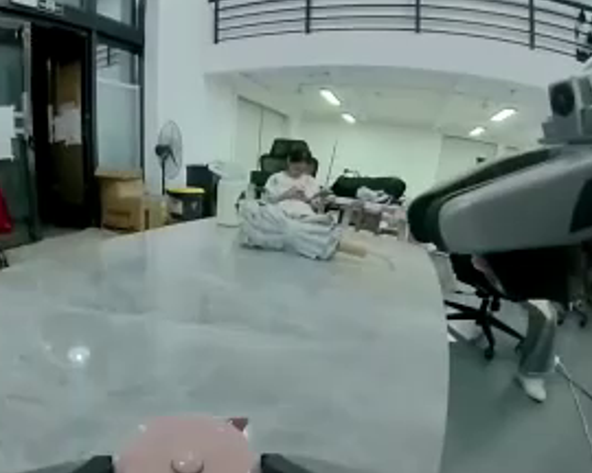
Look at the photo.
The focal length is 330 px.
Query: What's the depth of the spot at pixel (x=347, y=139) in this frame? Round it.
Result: about 681 cm
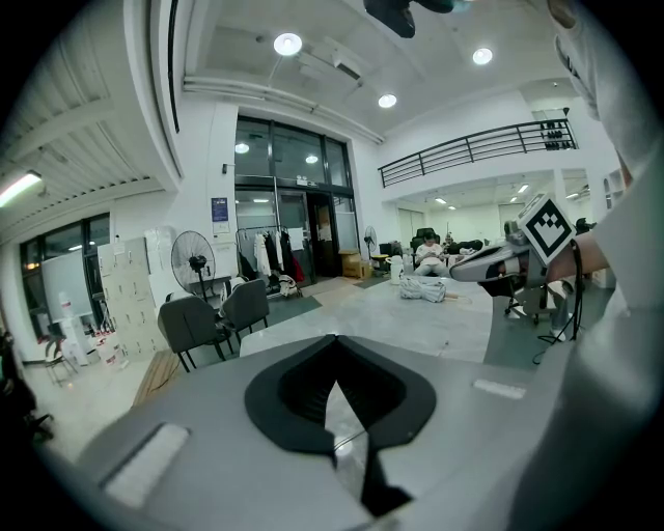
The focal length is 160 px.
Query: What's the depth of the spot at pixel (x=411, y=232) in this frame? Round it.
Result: about 592 cm
